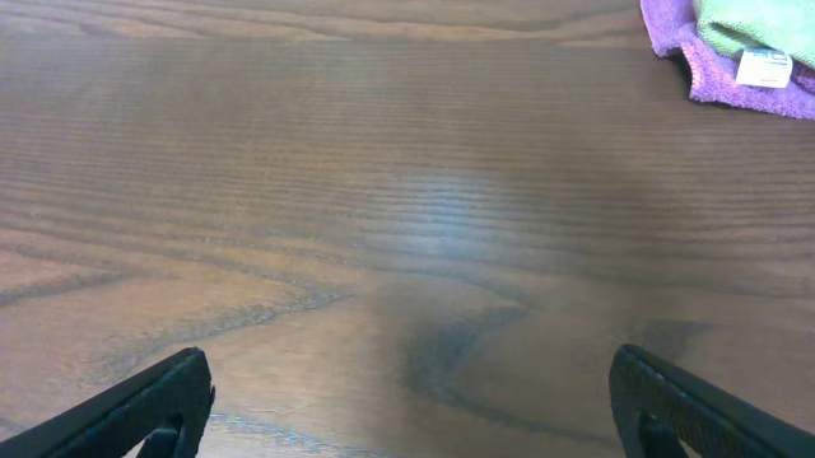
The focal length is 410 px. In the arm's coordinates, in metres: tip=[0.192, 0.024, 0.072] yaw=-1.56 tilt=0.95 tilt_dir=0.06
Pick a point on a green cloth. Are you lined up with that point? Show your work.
Green cloth: pixel (740, 24)
Where the gripper would land if lowered vertically: (416, 416)
Offset right in the picture ~ 0.170 m
Offset up in the picture ~ 0.181 m
Picture right, in the arm's axes = (cos(yaw), sin(yaw)) = (cos(-1.56), sin(-1.56)) = (0.011, -1.000)
Picture up, in the arm's axes = (-sin(yaw), cos(yaw)) = (1.000, 0.011)
Move = offset right * picture right + offset up * picture up = 0.170 * (0.011, -1.000) + 0.181 * (1.000, 0.011) = (0.183, -0.168) m
Goal = tip + move = (0.192, 0.024) + (0.183, -0.168) = (0.375, -0.144) m
Length of the move = sqrt(0.183**2 + (-0.168)**2) = 0.248 m
Lined up (within 0.02 m)? 0.248 >= 0.02, so no
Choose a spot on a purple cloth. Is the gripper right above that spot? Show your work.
Purple cloth: pixel (675, 20)
Where the gripper would land if lowered vertically: (416, 416)
Offset right in the picture ~ 0.165 m
Offset up in the picture ~ 0.227 m
Picture right, in the arm's axes = (cos(yaw), sin(yaw)) = (cos(-1.56), sin(-1.56)) = (0.011, -1.000)
Picture up, in the arm's axes = (-sin(yaw), cos(yaw)) = (1.000, 0.011)
Move = offset right * picture right + offset up * picture up = 0.165 * (0.011, -1.000) + 0.227 * (1.000, 0.011) = (0.229, -0.163) m
Goal = tip + move = (0.192, 0.024) + (0.229, -0.163) = (0.421, -0.139) m
Length of the move = sqrt(0.229**2 + (-0.163)**2) = 0.281 m
Lined up (within 0.02 m)? 0.281 >= 0.02, so no
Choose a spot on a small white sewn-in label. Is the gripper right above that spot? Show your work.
Small white sewn-in label: pixel (765, 65)
Where the gripper would land if lowered vertically: (416, 416)
Offset right in the picture ~ 0.183 m
Offset up in the picture ~ 0.164 m
Picture right, in the arm's axes = (cos(yaw), sin(yaw)) = (cos(-1.56), sin(-1.56)) = (0.011, -1.000)
Picture up, in the arm's axes = (-sin(yaw), cos(yaw)) = (1.000, 0.011)
Move = offset right * picture right + offset up * picture up = 0.183 * (0.011, -1.000) + 0.164 * (1.000, 0.011) = (0.166, -0.181) m
Goal = tip + move = (0.192, 0.024) + (0.166, -0.181) = (0.358, -0.157) m
Length of the move = sqrt(0.166**2 + (-0.181)**2) = 0.246 m
Lined up (within 0.02 m)? 0.246 >= 0.02, so no
